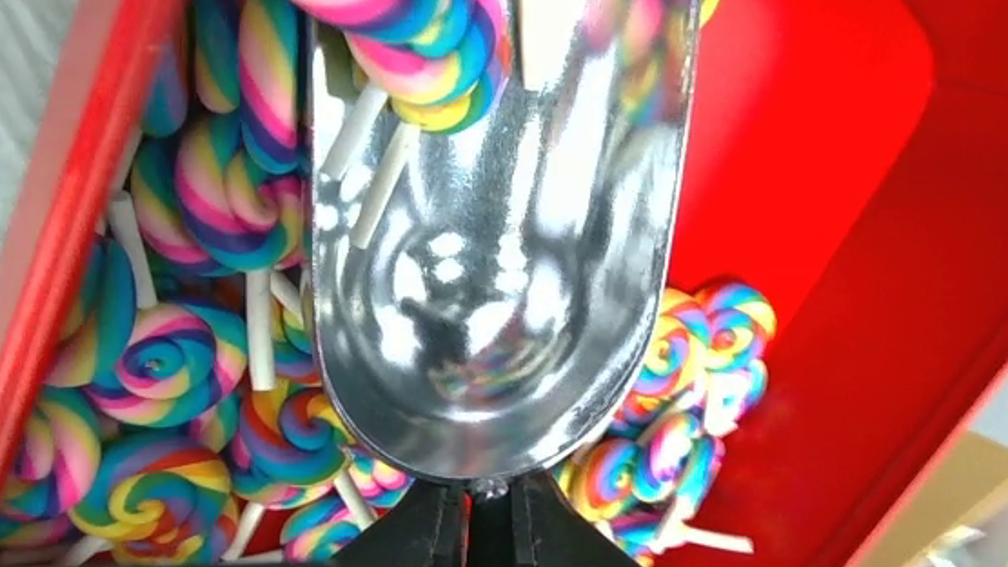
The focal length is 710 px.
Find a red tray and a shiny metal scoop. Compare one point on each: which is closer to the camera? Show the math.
Red tray: pixel (883, 175), depth ≈ 20.4 cm
Shiny metal scoop: pixel (484, 333), depth ≈ 12.4 cm
Comparison: 12.4 < 20.4
Answer: shiny metal scoop
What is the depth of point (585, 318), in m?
0.125
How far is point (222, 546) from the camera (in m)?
0.158
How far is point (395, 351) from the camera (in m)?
0.120
